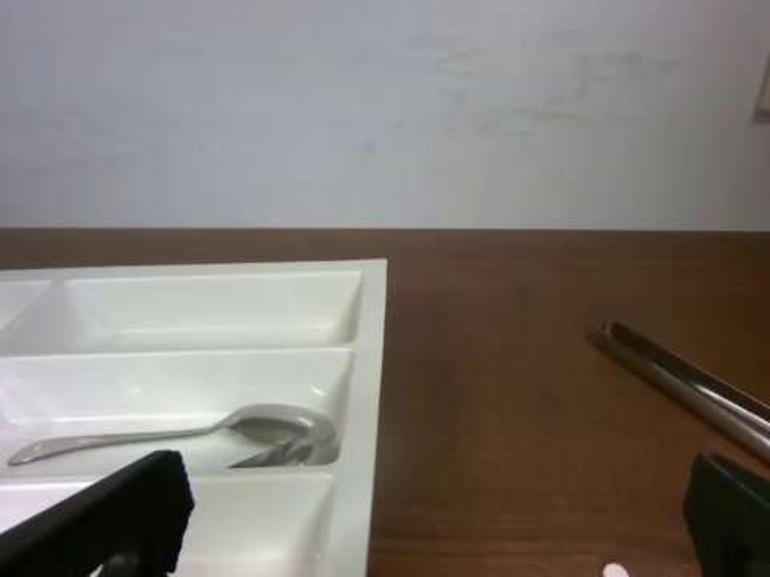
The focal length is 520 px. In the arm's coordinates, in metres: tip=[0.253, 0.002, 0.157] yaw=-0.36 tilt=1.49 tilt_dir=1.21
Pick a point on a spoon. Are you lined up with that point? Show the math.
Spoon: pixel (284, 425)
Going straight down, the gripper lands: below the image
Error right in the image ≈ -0.095 m
Error up in the image ≈ 0.180 m
Image right, in the arm's axes = (cos(yaw), sin(yaw)) = (cos(-0.36), sin(-0.36)) = (0.936, -0.352)
Image up, in the arm's axes = (-sin(yaw), cos(yaw)) = (0.352, 0.936)
Move = error right × image right + error up × image up = -0.095 × (0.936, -0.352) + 0.180 × (0.352, 0.936) = (-0.026, 0.202) m
New position = tip + move = (0.253, 0.002) + (-0.026, 0.202) = (0.227, 0.204) m
Distance to move = √((-0.026)² + 0.202²) = 0.204 m
Lined up (within 0.02 m)? 0.204 ≥ 0.02, so no
